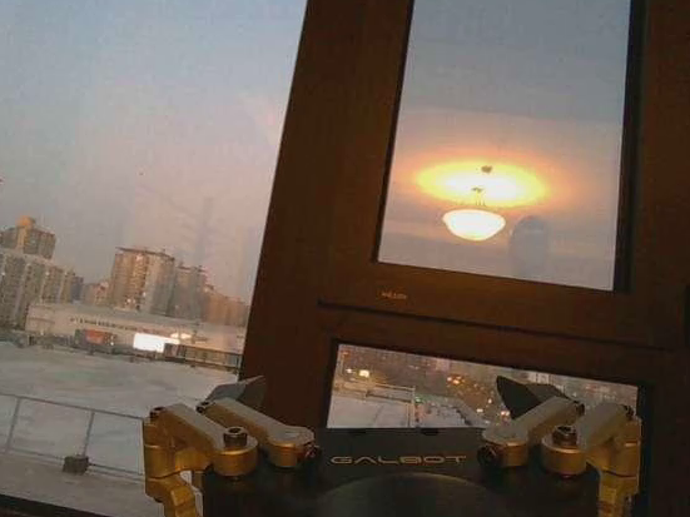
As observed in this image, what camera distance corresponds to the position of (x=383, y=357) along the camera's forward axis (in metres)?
0.617

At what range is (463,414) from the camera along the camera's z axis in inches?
23.15

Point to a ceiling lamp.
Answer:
(475, 220)

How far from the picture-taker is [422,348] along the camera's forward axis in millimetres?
596

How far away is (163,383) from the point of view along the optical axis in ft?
2.185
